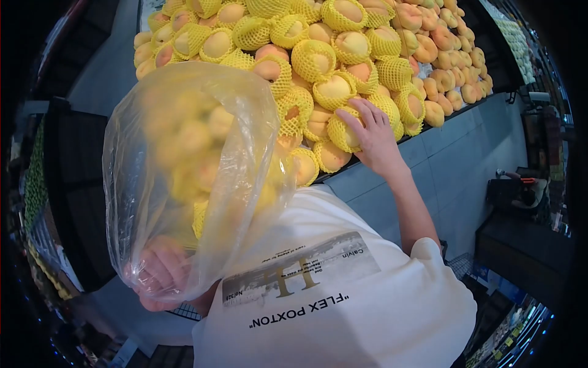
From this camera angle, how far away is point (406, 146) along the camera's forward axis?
1.379 m

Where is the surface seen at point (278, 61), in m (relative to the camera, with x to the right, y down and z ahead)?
(-0.026, -0.221, 0.272)

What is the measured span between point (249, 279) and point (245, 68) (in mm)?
361

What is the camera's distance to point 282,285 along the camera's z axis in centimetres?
19.2

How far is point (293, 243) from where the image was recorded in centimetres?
25.5

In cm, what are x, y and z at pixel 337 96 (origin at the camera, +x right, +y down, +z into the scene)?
(8.4, -17.7, 32.4)

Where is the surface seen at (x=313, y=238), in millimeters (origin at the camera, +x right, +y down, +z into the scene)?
(27, 67, 252)

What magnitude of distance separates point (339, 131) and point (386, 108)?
120 millimetres

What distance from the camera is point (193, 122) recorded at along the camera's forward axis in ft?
1.269

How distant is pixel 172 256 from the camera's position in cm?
14.9

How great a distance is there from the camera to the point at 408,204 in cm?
31.2

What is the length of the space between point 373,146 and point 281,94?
194 mm

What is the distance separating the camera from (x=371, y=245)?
211 millimetres

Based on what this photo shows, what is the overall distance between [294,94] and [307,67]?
5.9 cm

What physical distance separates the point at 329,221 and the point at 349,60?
0.325 meters

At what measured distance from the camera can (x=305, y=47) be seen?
0.275 meters

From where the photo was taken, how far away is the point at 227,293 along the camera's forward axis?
21.0 cm
